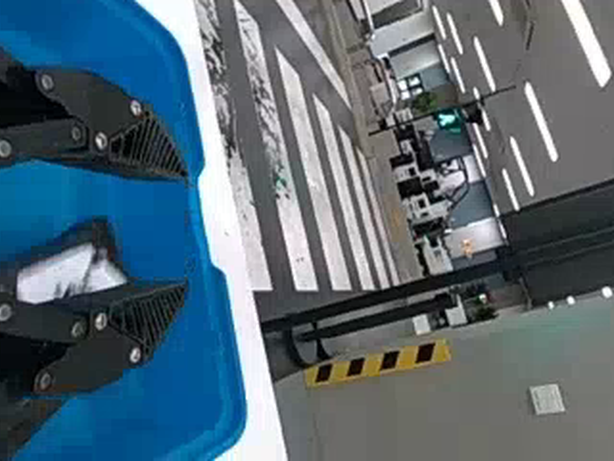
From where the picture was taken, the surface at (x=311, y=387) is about 2.3 m away.
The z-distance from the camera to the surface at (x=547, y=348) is 1.9 m.
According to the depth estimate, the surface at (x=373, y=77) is 7.6 m from the camera.
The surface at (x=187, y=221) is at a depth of 0.3 m.
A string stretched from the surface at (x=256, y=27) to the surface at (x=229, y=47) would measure 0.8 m.
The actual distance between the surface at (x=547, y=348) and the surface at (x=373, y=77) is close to 6.7 m.
